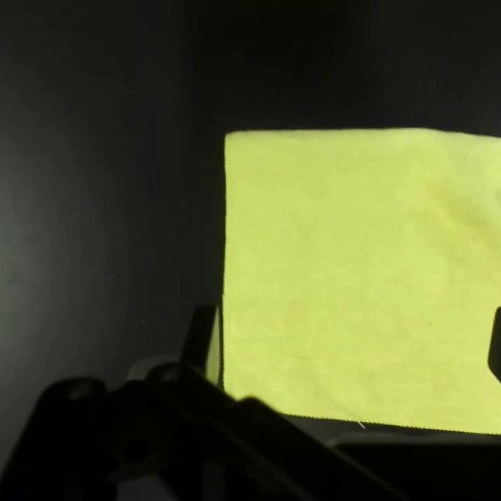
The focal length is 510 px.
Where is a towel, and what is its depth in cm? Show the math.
Location: (369, 264)
Endpoints: (456, 430), (467, 134)
Size in pixels = sqrt((467 - 456)^2 + (430 - 134)^2) = 296 px
Real size ≈ 19.0 cm
Distance = focal length * real size / size in pixels = 510 * 19.0 / 296 = 32.7 cm
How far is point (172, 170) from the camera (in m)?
0.355
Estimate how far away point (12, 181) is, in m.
0.360
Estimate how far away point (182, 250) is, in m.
0.360
